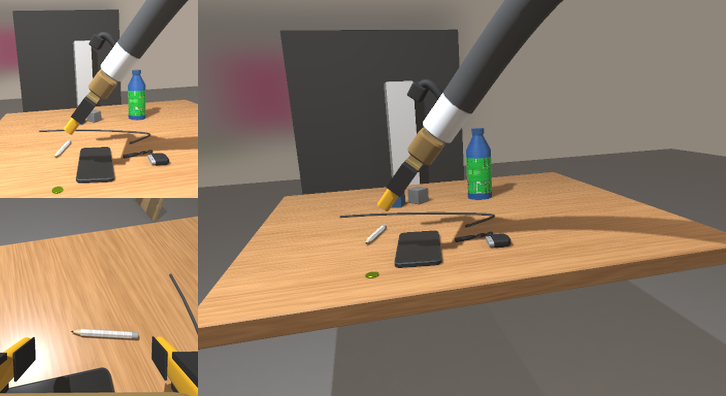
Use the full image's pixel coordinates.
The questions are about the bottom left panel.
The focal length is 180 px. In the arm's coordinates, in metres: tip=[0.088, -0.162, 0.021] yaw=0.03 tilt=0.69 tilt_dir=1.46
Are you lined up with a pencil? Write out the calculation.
Pencil: at (106, 333)
Going straight down, the gripper lands at: (89, 368)
Gap right in the image ≈ 0.022 m
Gap up in the image ≈ 0.045 m
Image right, in the arm's axes = (cos(yaw), sin(yaw)) = (cos(0.03), sin(0.03)) = (1.000, 0.030)
Image up, in the arm's axes = (-sin(yaw), cos(yaw)) = (-0.030, 1.000)
Move = gap right × image right + gap up × image up = 0.022 × (1.000, 0.030) + 0.045 × (-0.030, 1.000) = (0.021, 0.046) m
Target = tip + move = (0.088, -0.162) + (0.021, 0.046) = (0.109, -0.116) m
Distance to move = √(0.021² + 0.046²) = 0.051 m
Lined up (within 0.02 m)? 0.051 ≥ 0.02, so no
